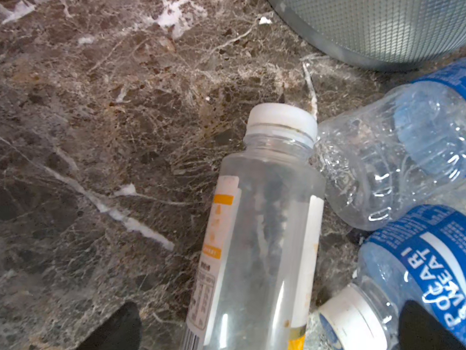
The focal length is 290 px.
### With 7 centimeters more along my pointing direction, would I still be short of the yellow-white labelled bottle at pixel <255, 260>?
No

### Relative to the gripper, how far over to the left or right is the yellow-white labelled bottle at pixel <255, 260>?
Left by 0.4 centimeters

